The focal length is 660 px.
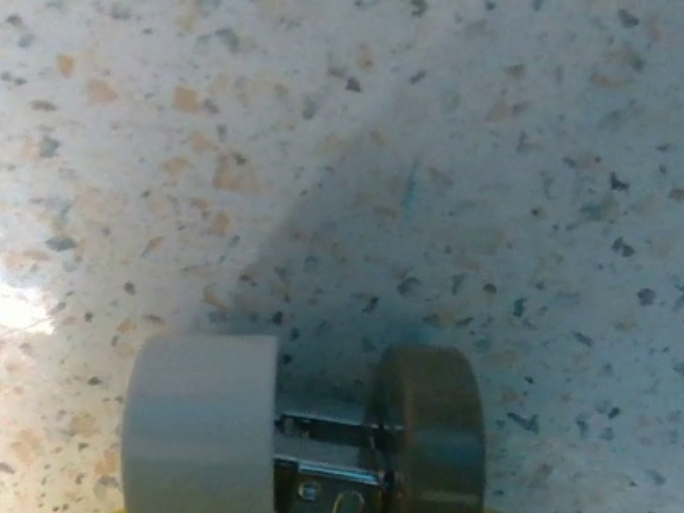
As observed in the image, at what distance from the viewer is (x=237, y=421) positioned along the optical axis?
63mm

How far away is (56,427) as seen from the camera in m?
0.086

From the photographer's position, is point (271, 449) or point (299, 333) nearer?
point (271, 449)

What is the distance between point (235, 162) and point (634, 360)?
2.28 inches

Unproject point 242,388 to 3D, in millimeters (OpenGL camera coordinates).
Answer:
(-10, -13, -65)

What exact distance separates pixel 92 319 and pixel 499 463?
0.059 meters

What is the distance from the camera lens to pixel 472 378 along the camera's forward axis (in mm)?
71

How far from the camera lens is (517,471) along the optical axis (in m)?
0.095

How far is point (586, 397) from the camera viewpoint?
91 mm

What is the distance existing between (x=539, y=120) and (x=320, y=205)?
26mm

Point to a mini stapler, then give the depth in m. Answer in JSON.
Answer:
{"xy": [200, 468], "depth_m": 0.062}

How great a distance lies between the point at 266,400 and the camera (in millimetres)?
65

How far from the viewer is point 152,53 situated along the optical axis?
0.071 m

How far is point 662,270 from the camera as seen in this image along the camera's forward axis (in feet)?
0.280

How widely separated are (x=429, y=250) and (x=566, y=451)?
0.122ft

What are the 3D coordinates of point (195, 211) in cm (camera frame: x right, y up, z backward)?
(-1.7, 0.5, -7.7)

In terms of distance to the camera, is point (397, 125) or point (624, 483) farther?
point (624, 483)
